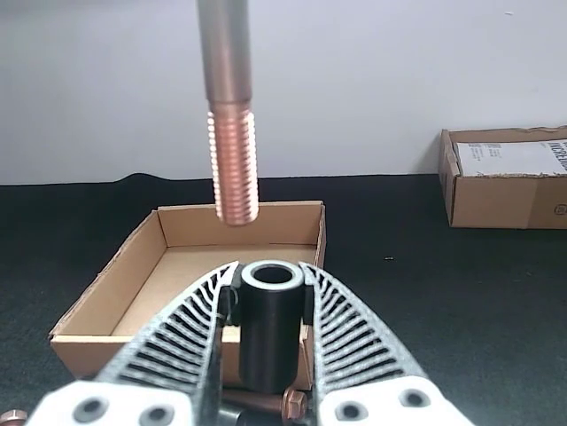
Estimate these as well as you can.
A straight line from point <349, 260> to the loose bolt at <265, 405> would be 14.9 cm long.
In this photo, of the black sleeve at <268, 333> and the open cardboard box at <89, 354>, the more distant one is the open cardboard box.
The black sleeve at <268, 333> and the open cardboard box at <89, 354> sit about 18.8 cm from each other.
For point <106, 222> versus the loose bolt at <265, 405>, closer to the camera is the loose bolt at <265, 405>.
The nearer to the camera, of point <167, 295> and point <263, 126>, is point <167, 295>.
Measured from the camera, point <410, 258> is 33.6 cm away.
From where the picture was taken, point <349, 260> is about 34.6 cm away.
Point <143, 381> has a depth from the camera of 8.2 cm.
